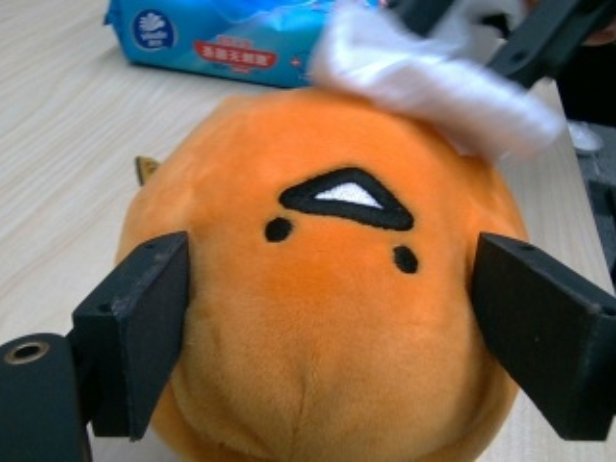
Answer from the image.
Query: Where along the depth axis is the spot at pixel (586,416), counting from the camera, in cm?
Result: 6.9
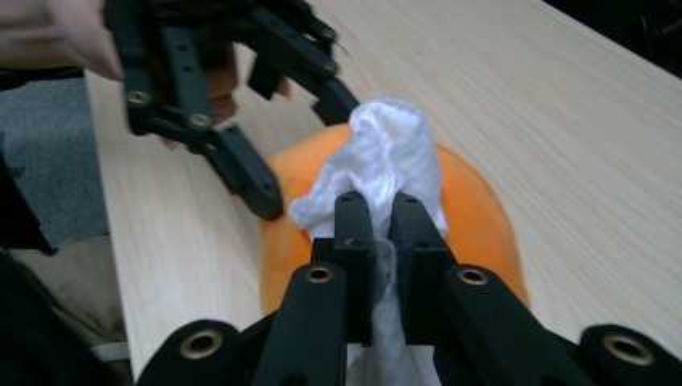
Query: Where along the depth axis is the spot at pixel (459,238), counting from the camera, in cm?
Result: 12.2
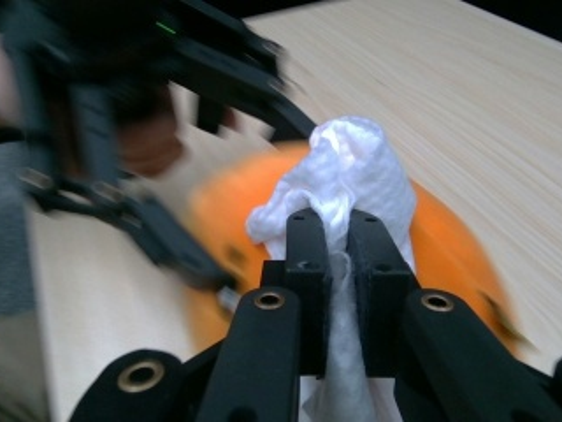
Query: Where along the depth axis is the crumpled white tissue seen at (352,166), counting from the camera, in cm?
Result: 11.5
